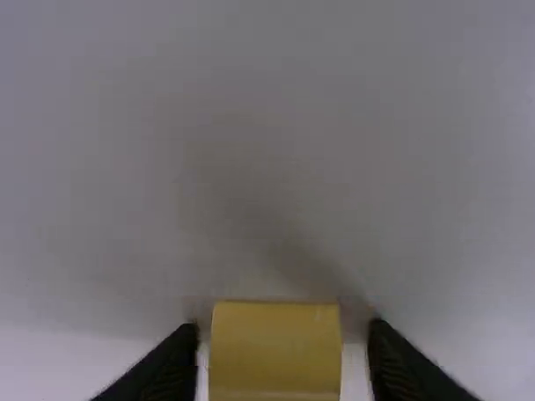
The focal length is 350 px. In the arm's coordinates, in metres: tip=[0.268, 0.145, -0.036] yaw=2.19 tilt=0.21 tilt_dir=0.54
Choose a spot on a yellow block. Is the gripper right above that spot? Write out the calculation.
Yellow block: pixel (274, 356)
Going straight down, the gripper lands at: (285, 341)
Gap right in the image ~ -0.002 m
Gap up in the image ~ 0.013 m, after correcting for the viewing angle (in raw pixels, the point is below the landing spot)
Image right, in the arm's axes = (cos(yaw), sin(yaw)) = (cos(2.19), sin(2.19)) = (-0.580, 0.814)
Image up, in the arm's axes = (-sin(yaw), cos(yaw)) = (-0.814, -0.580)
Move = gap right * image right + gap up * image up = -0.002 * (-0.580, 0.814) + 0.013 * (-0.814, -0.580) = (-0.009, -0.009) m
Goal = tip + move = (0.268, 0.145) + (-0.009, -0.009) = (0.259, 0.136) m
Distance to move = sqrt((-0.009)**2 + (-0.009)**2) = 0.013 m
Lined up (within 0.02 m)? 0.013 < 0.02, so yes
